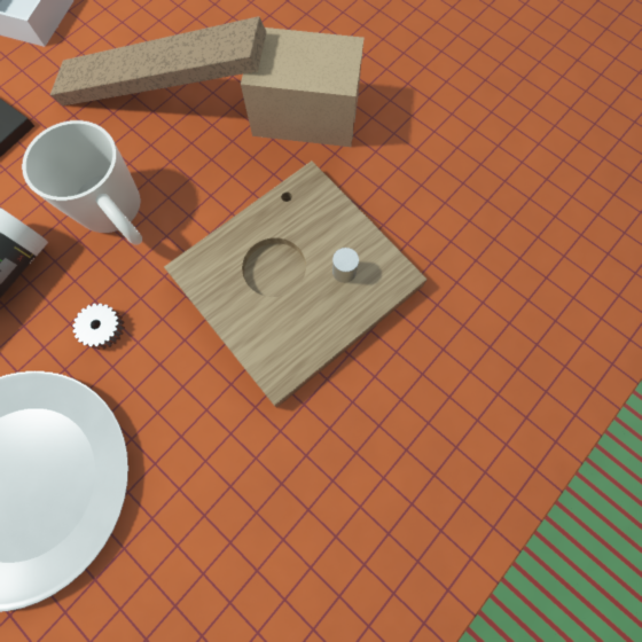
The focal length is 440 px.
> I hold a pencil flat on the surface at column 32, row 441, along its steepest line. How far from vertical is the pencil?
90°
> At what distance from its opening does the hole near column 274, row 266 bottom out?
0.4 inches
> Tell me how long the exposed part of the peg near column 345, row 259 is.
0.9 inches
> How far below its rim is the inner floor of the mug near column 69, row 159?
2.3 inches
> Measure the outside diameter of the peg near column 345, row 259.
0.8 inches
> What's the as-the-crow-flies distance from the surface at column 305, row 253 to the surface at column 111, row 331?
6.5 inches
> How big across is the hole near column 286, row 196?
0.4 inches
